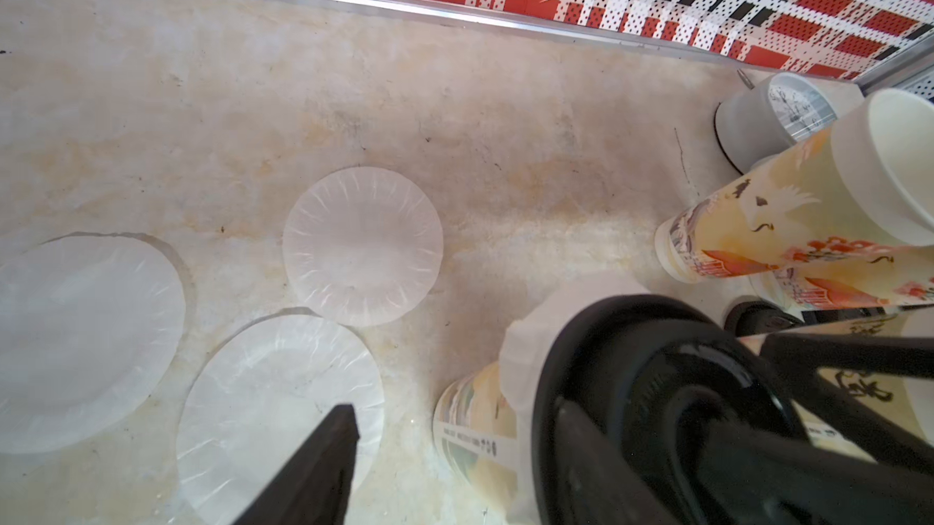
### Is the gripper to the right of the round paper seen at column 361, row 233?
yes

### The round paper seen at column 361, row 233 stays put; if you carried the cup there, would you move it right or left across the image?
left

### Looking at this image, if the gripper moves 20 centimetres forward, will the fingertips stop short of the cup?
no

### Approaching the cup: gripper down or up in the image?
up

